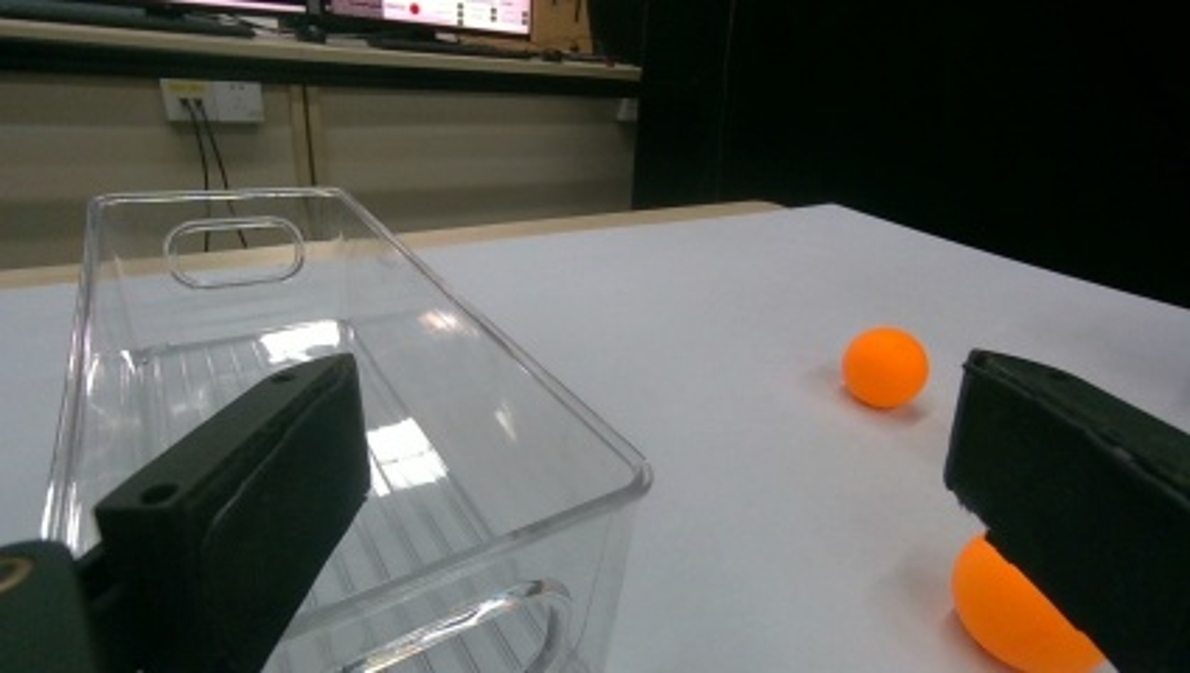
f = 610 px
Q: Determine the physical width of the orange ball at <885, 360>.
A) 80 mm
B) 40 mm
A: B
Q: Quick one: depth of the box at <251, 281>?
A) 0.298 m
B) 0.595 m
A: A
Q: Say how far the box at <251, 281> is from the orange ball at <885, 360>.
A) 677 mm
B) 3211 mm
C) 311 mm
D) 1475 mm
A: C
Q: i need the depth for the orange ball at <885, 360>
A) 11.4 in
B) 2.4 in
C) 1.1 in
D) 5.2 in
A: A
